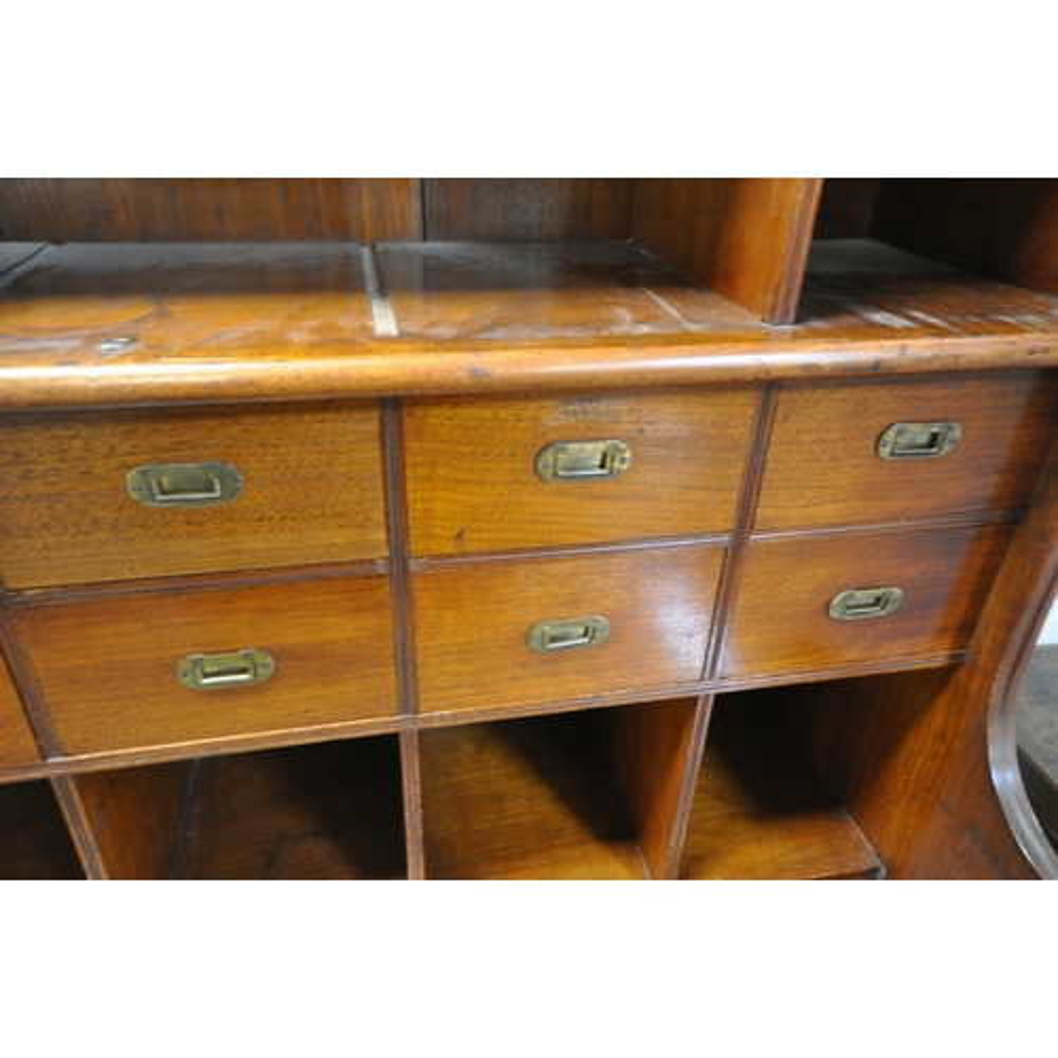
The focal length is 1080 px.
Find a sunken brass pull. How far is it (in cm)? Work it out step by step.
Position in the image: (185, 485)
Edge pixels: (125, 485), (242, 483)
Apparent span = sqrt((242 - 125)^2 + (485 - 483)^2) = 117 px
Real span ≈ 8.4 cm
Distance from the camera = focal length * real span / apparent span = 1080 * 8.4 / 117 = 77.5 cm
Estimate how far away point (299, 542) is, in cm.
81.9
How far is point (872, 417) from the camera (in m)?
0.866
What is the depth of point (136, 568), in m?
0.800
